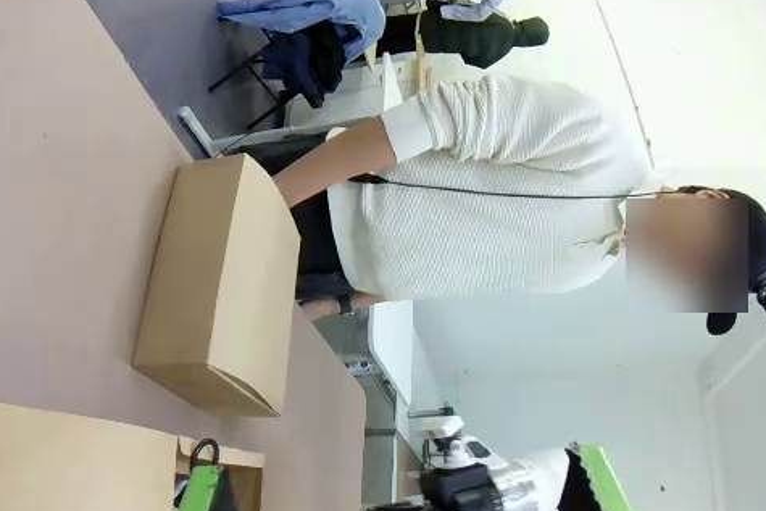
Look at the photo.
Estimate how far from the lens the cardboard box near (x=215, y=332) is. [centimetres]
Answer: Approximately 52.3 centimetres.
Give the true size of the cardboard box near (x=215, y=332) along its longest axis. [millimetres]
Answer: Approximately 276 millimetres.
